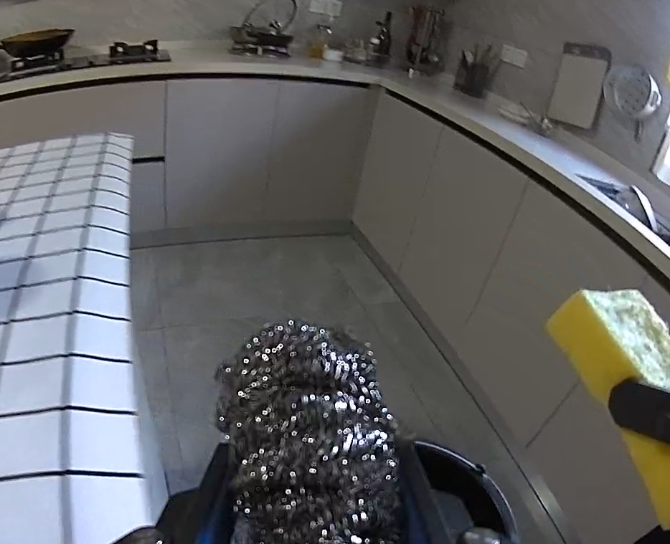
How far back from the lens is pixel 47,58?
1.363 meters.
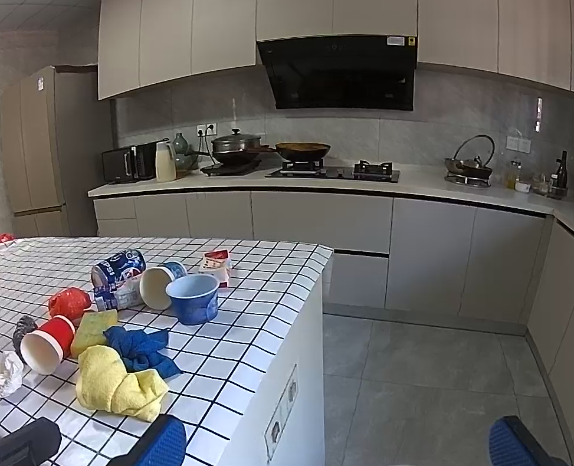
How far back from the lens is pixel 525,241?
1.576 meters.
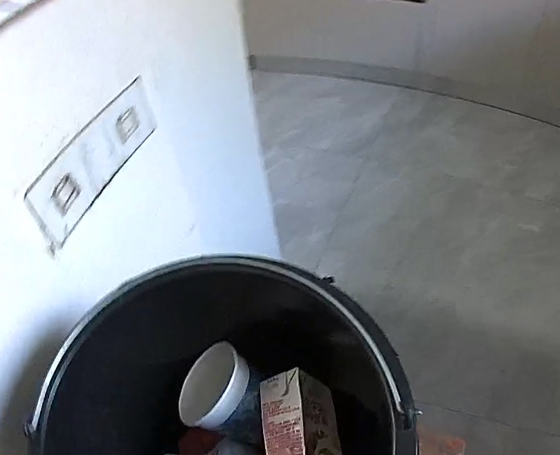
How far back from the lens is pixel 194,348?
0.335 meters.
